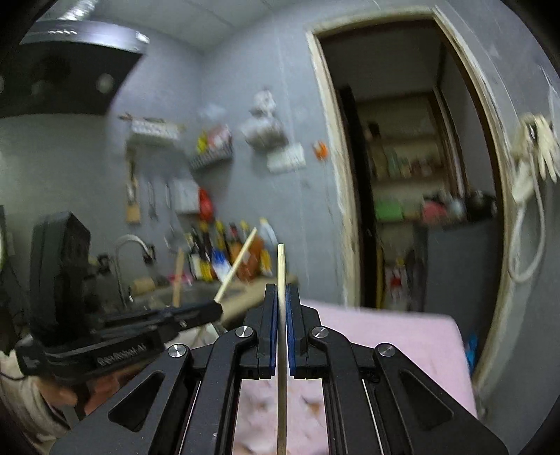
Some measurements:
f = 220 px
**How far off is the spot at pixel x=218, y=267 from whoever took this picture? (in centimeters) Reply in plain English.**
Looks like 90.6cm.

**For the spot at pixel x=230, y=109 and the spot at pixel x=321, y=112, which is farther from the camera? Reply in plain English.**
The spot at pixel x=230, y=109, by depth.

**Quick one: depth of the spot at pixel x=151, y=382? (in centimeters) Reply in plain English.**
Looks like 5.1cm.

**Depth check: is the spot at pixel x=333, y=361 in front of the spot at pixel x=197, y=215 from the camera's point of view?**
yes

**How far into the scene is the spot at pixel x=334, y=101, counting from the camera? (in centimeters) Reply in plain English.**
76.8cm or so.

**What is the distance between the spot at pixel x=321, y=112 and the spot at pixel x=197, y=215, measured point to point? (in centimeters) Reply in plain English.**
That's roughly 81.3cm.

**Between the spot at pixel x=218, y=267 and the spot at pixel x=151, y=382, how far is it? (in centimeters) Reply in plain English.**
Roughly 88.6cm in a straight line.

